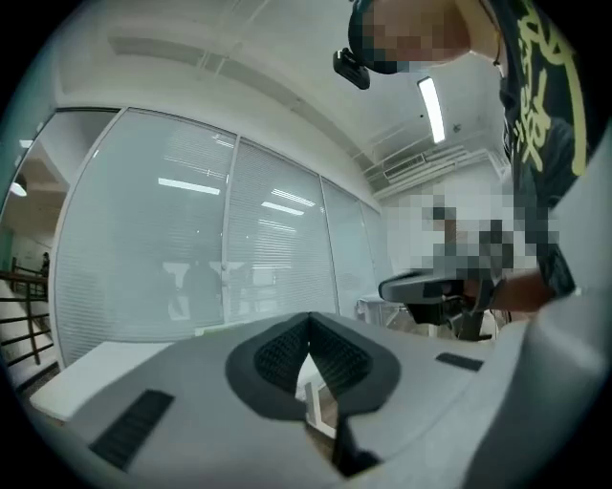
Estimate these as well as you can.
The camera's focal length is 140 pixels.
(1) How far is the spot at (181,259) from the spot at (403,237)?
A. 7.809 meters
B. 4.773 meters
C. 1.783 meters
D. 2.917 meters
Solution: D.
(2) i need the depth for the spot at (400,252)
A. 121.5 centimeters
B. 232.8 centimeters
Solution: B.
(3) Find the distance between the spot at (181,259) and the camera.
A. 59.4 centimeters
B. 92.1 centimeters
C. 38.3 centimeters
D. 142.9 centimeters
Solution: A.
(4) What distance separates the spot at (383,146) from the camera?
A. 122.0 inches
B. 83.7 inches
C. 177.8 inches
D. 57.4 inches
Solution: B.
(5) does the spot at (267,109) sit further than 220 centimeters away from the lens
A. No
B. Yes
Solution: A.
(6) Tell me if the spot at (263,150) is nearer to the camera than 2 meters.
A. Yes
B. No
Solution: A.
